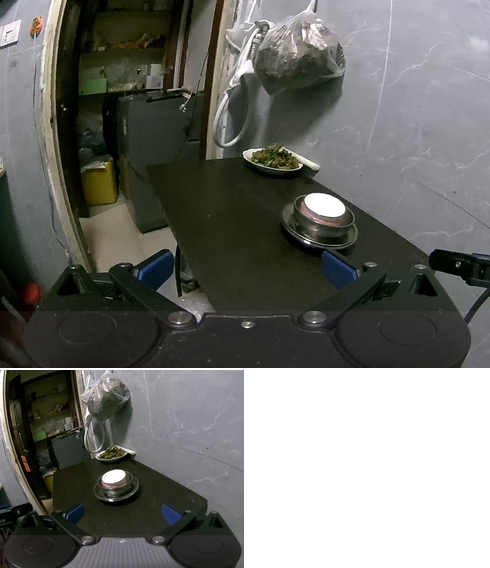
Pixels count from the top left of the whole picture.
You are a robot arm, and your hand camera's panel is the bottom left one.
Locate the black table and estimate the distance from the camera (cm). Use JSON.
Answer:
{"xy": [162, 485], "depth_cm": 43.7}

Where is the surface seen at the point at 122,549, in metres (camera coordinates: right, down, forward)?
(0.000, 0.036, 0.046)

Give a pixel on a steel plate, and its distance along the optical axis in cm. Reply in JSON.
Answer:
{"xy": [135, 489], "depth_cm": 39.4}

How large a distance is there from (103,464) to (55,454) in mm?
825

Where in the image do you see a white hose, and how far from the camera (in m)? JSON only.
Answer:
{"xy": [85, 440], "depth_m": 0.841}

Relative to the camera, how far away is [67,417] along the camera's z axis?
6.133 feet

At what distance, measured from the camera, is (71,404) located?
1.772m

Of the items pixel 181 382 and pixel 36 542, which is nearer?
pixel 36 542

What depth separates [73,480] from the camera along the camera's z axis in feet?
1.853

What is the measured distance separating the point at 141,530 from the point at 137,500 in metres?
0.123

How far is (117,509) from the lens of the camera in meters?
0.364

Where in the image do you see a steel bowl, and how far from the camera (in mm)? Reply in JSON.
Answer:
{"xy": [115, 491], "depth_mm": 374}

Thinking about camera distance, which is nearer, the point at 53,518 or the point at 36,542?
the point at 36,542

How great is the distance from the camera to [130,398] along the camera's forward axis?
531mm

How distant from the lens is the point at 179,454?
40.0 centimetres

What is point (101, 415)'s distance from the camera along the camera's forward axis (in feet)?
2.032

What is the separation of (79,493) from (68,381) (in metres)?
2.125

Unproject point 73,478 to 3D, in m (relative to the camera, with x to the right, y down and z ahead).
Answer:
(-0.244, 0.050, 0.577)

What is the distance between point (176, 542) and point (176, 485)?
42.2 centimetres

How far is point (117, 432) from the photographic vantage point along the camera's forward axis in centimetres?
78.0

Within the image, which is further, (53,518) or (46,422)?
(46,422)

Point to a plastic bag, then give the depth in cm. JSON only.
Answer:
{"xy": [106, 400], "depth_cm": 51.5}
